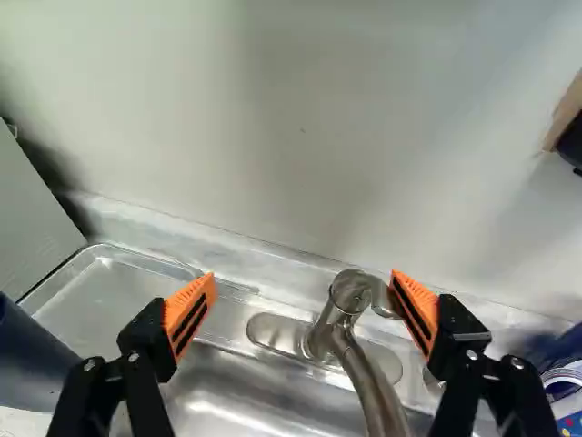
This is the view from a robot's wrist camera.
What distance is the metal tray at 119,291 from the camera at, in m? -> Looks like 0.396 meters.
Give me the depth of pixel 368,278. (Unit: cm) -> Close to 21.7 centimeters.
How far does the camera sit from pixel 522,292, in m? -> The camera is 0.338 meters from pixel 522,292.
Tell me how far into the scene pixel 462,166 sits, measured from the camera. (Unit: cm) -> 23.9 centimeters.
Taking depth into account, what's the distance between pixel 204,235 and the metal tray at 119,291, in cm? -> Approximately 18.7 centimeters.
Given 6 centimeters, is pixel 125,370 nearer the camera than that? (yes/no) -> no
